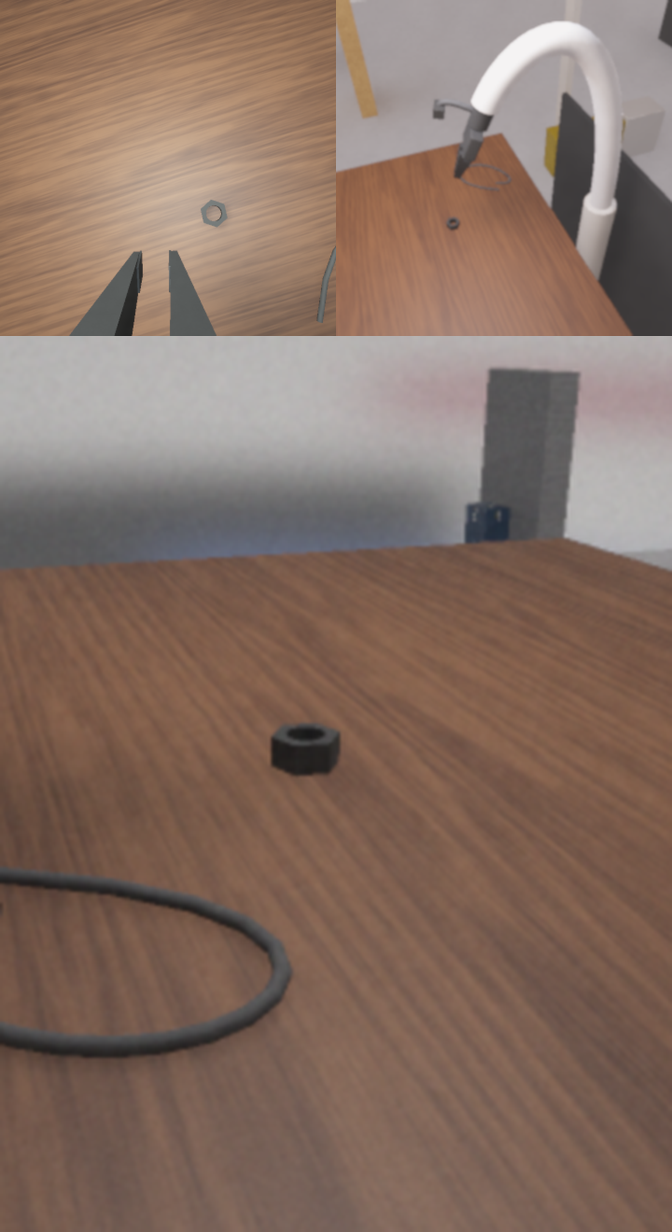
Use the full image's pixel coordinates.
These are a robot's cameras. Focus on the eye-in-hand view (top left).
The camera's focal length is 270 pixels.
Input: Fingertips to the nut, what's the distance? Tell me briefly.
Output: The Euclidean distance from the gripper fingertips to the nut is 21.6 centimeters.
